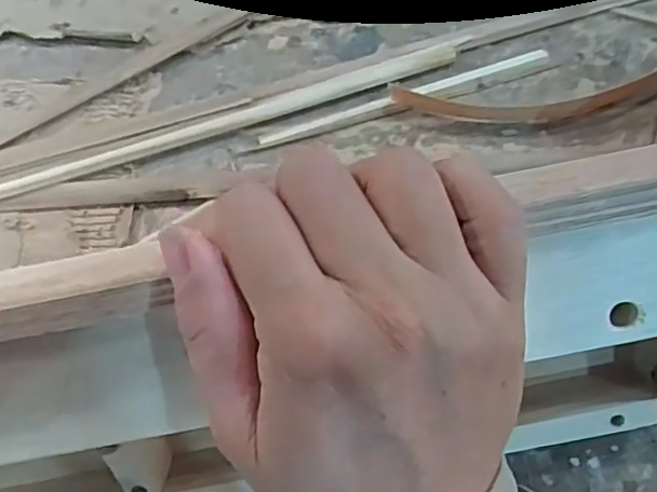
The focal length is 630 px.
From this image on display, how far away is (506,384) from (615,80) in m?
0.490

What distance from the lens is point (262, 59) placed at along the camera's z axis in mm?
634

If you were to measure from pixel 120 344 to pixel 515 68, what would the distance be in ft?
1.667

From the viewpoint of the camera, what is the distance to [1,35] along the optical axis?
68.7cm

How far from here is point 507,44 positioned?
60.1 centimetres

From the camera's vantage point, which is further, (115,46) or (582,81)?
(115,46)

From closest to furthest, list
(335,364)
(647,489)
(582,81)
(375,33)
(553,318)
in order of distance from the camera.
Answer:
(335,364) → (553,318) → (647,489) → (582,81) → (375,33)

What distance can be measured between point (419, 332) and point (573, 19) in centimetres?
56.2

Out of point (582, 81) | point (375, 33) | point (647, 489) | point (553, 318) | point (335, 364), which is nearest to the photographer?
point (335, 364)

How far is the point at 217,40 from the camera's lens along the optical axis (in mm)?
649

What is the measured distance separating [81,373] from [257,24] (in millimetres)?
534

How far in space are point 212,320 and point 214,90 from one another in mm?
499

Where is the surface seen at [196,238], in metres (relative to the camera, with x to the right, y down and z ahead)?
(-0.033, -0.002, 0.160)

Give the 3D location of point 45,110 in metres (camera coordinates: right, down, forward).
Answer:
(-0.271, -0.130, 0.625)

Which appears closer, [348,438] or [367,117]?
[348,438]

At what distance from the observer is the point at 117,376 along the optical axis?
188 mm

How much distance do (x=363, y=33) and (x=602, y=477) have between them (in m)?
0.452

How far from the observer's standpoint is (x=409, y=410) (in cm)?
15.4

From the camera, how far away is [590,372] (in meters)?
0.441

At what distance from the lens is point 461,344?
0.154 m

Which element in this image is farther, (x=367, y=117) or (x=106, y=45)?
(x=106, y=45)

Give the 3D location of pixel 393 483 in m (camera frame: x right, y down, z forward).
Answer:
(0.017, 0.060, 0.159)

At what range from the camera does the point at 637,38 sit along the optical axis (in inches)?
23.10
